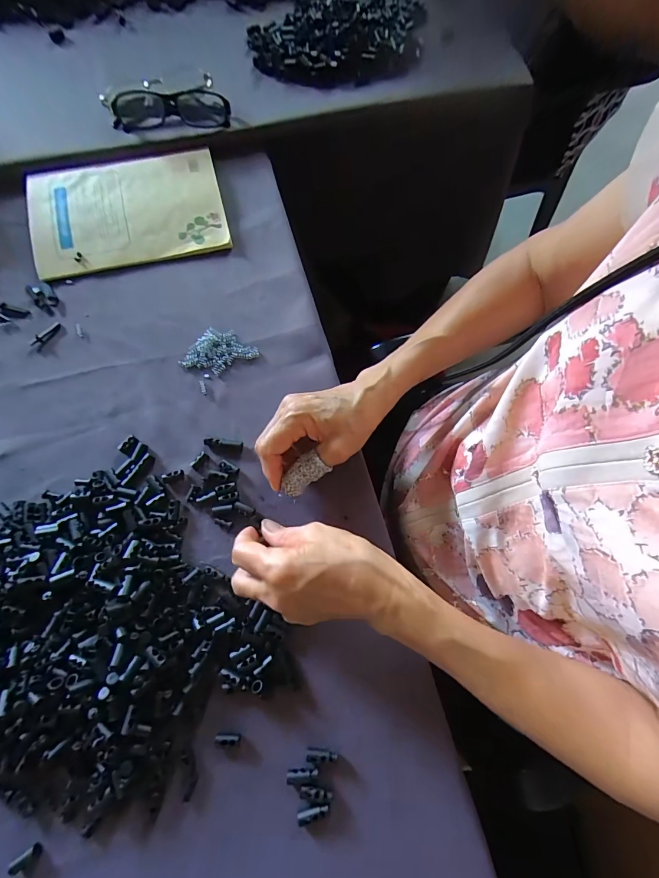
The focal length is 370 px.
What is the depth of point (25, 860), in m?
0.260
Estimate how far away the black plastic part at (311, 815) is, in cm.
27.6
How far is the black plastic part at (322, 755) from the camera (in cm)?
28.5
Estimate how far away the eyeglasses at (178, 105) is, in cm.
43.4
